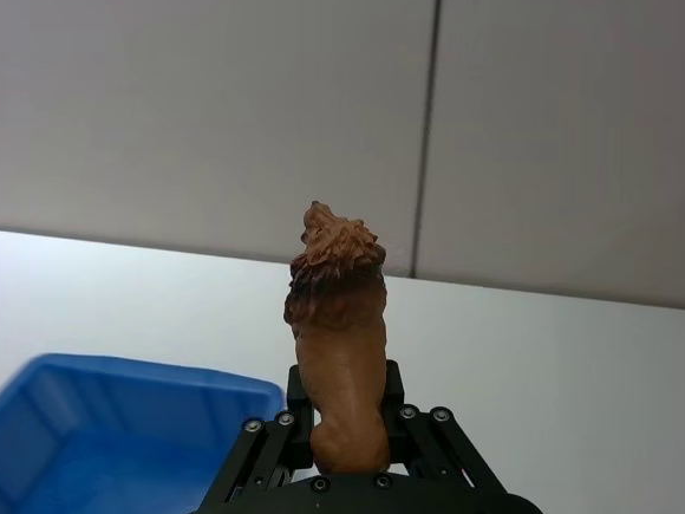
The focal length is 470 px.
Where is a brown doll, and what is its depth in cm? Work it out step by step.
Location: (338, 330)
Endpoints: (294, 338), (385, 337)
Apparent size = √((385 - 294)² + (338 - 337)²) = 91 px
Real size ≈ 3.0 cm
Depth = focal length · real size / apparent size = 470 · 3.0 / 91 = 15.5 cm
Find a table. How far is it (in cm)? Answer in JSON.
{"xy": [567, 355], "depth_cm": 39.6}
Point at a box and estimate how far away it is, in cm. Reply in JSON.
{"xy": [108, 449], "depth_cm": 32.8}
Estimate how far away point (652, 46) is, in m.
0.332
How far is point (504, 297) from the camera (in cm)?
45.7
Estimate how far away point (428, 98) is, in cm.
39.1
